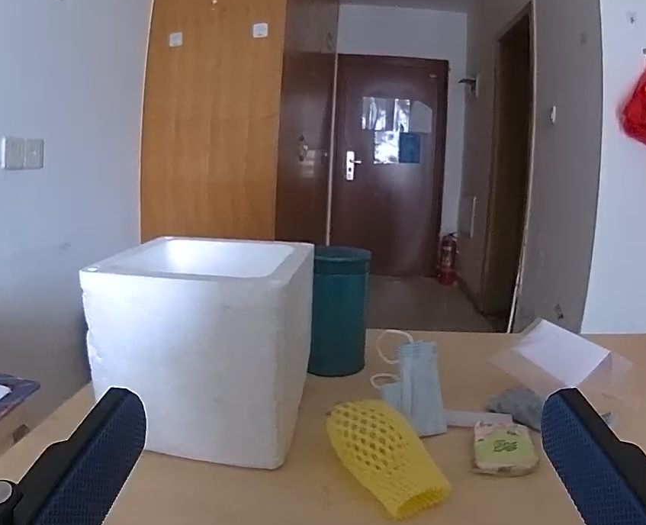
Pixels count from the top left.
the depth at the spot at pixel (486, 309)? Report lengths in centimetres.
316.9 cm
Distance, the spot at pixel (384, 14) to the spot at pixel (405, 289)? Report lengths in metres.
2.506 m
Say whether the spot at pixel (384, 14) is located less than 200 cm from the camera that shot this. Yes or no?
no
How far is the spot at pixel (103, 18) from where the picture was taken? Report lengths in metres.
1.346 m
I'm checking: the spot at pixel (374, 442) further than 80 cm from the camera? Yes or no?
no
